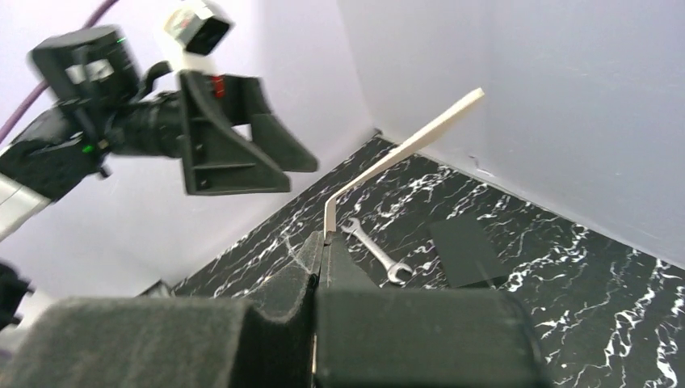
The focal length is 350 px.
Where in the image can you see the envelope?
[404, 144]

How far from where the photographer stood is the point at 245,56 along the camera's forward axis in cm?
77.8

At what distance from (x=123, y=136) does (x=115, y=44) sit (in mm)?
80

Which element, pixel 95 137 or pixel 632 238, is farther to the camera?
pixel 632 238

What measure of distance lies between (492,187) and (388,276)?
1.056 feet

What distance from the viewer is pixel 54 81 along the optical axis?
0.955 feet

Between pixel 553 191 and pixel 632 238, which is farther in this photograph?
pixel 553 191

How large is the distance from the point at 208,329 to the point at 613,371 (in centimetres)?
64.7

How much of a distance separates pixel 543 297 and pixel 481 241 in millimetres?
139

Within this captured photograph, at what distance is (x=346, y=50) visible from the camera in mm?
931

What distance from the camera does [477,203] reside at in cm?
77.1

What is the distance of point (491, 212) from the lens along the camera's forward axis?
2.435 feet

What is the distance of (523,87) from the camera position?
621mm

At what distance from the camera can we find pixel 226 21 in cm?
30.4

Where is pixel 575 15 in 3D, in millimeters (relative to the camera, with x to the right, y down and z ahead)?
(330, -258, 491)

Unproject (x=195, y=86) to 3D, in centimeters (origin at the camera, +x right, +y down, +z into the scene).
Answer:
(-11.3, -8.5, 26.5)

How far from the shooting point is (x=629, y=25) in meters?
0.45

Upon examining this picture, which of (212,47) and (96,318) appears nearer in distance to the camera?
(96,318)
